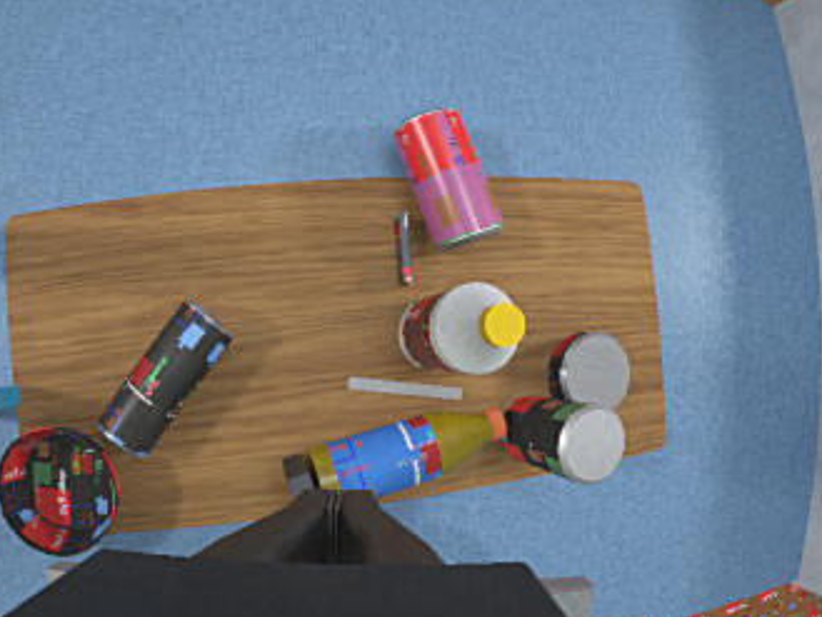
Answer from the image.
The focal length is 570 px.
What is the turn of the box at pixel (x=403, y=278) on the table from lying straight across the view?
about 86 deg
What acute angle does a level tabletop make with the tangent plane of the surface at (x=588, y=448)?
about 0 deg
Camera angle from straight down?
about 16 deg
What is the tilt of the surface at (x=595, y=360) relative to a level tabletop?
about 0 deg
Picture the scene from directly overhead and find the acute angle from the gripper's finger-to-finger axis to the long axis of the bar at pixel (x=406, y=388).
about 6 deg
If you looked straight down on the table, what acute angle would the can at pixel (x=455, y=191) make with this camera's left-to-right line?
about 69 deg
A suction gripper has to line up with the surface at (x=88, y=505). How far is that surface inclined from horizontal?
about 0 deg
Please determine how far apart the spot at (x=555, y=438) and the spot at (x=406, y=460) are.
about 5 inches
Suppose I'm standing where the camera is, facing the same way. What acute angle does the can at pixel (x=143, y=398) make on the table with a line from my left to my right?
about 53 deg
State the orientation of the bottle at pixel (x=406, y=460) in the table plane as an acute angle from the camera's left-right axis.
about 16 deg
